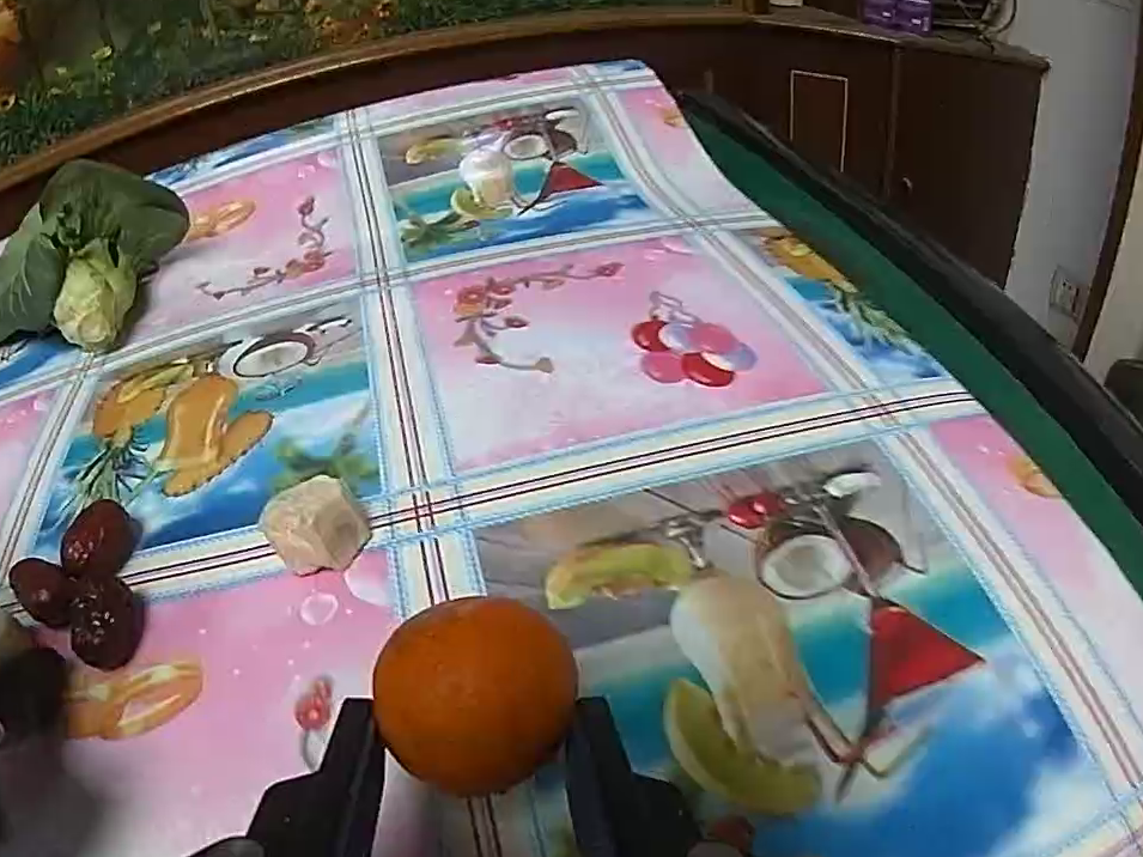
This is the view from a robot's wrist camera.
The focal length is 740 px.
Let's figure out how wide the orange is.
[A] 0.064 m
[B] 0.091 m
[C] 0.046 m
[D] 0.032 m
[D]
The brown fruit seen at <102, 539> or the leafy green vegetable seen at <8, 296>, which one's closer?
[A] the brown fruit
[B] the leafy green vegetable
[A]
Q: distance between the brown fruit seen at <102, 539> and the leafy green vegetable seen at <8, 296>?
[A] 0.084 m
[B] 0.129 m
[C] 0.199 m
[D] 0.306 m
[C]
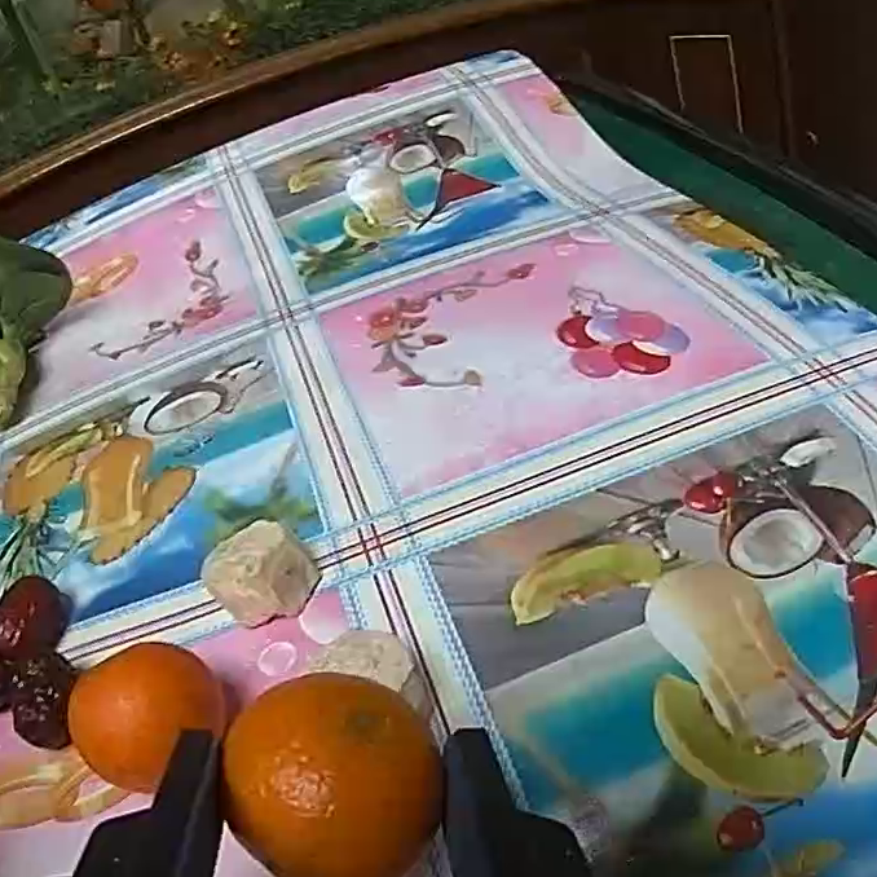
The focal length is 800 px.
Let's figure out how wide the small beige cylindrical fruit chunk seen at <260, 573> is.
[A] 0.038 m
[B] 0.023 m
[B]
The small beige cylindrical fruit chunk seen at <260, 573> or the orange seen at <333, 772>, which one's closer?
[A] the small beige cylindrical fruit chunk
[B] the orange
[B]
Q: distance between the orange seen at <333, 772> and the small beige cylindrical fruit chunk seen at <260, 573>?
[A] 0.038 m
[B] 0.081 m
[B]
